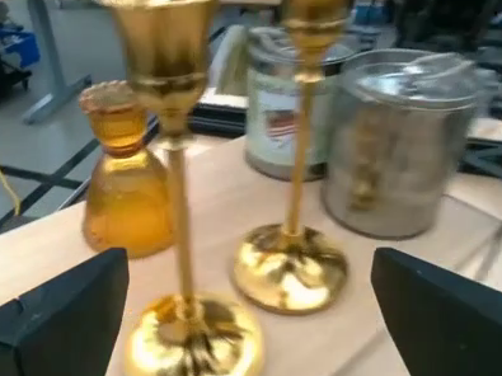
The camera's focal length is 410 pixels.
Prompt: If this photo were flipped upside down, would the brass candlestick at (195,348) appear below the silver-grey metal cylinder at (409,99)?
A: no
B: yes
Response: A

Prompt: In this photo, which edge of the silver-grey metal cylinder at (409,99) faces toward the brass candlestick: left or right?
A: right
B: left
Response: B

